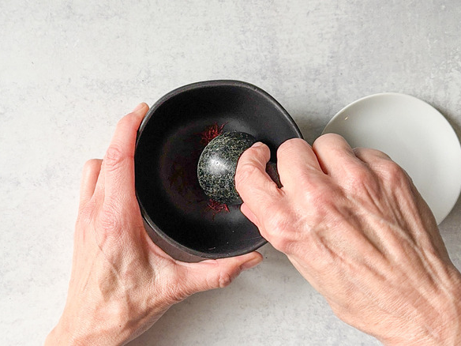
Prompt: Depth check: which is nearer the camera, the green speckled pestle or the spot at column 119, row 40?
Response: That's the green speckled pestle.

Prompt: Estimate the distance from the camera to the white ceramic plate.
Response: The camera is 19.7 in from the white ceramic plate.

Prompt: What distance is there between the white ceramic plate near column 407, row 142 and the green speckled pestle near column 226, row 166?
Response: 5.6 in or so.

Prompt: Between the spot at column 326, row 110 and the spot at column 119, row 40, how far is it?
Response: About 6.6 in apart.

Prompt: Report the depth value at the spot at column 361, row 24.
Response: It's roughly 20.5 in from the lens.

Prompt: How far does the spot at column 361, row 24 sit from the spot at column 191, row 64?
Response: I get 5.2 in.

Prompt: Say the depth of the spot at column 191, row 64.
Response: About 20.5 in.

